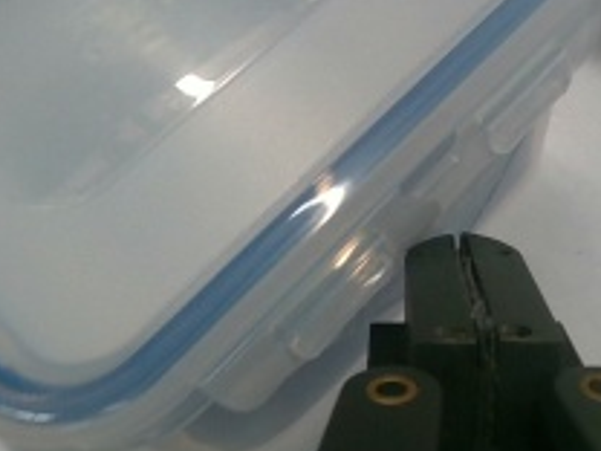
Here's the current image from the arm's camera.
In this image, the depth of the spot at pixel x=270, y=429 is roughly 14 centimeters.
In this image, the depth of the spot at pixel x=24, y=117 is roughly 10 centimeters.
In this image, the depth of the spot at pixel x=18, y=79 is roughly 11 centimeters.
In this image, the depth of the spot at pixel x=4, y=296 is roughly 9 centimeters.
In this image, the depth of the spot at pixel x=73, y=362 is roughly 8 centimeters.
